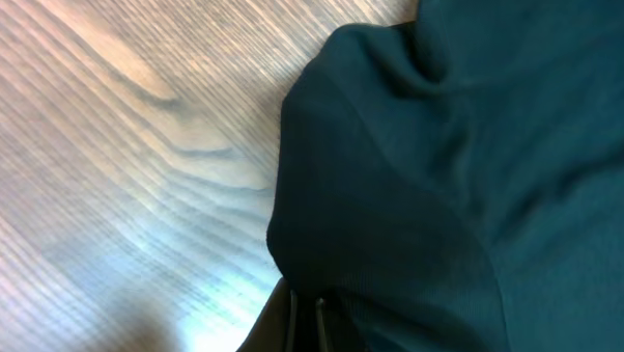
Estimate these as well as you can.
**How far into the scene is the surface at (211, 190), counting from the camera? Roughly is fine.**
188 mm

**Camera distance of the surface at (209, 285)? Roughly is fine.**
193 mm

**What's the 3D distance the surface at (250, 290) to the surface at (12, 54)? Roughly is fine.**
185 mm

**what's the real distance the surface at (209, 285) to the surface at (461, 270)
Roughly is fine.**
143 mm

